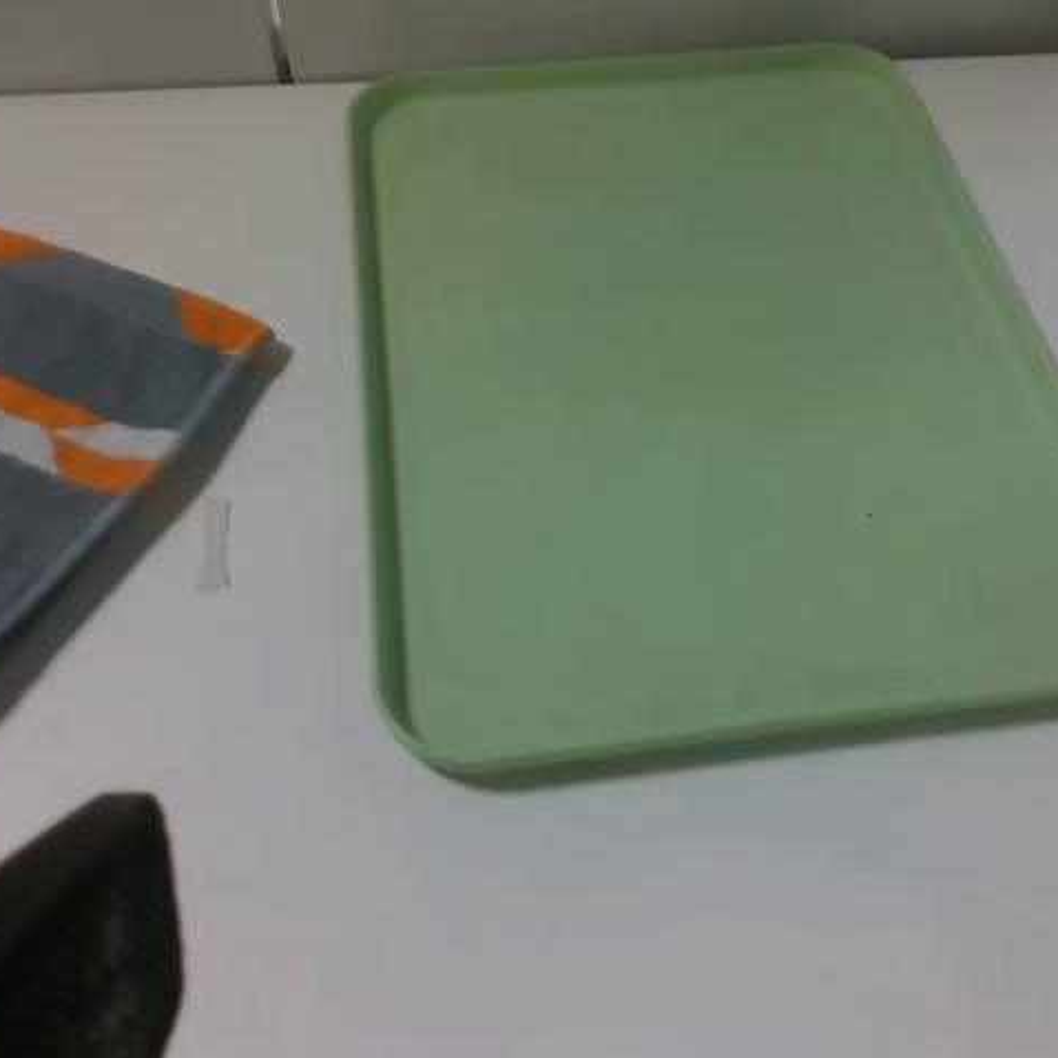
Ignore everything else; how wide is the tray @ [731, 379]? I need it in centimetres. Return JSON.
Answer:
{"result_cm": 25}
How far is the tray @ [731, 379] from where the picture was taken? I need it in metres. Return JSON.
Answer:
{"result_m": 0.50}
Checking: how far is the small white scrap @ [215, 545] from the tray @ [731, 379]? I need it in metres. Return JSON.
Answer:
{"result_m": 0.19}
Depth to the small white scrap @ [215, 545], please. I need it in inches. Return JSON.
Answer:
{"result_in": 18}
